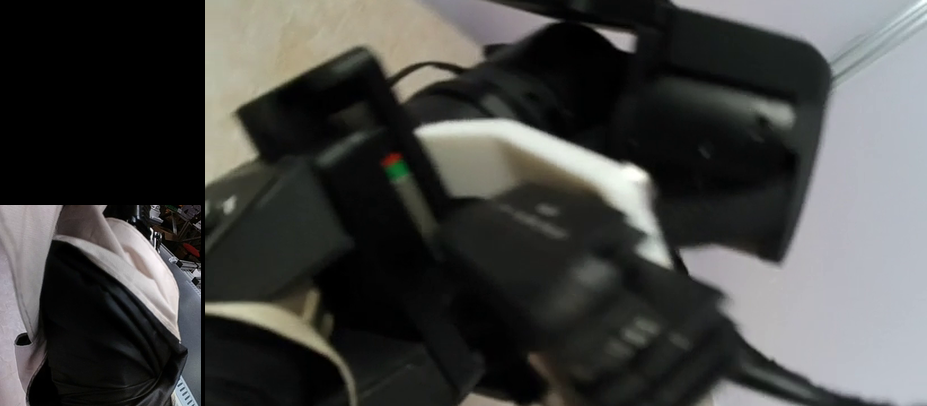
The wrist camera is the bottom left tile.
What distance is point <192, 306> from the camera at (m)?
0.518
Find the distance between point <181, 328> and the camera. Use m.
0.417
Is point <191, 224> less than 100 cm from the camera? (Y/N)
N.
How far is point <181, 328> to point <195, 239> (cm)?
350.3
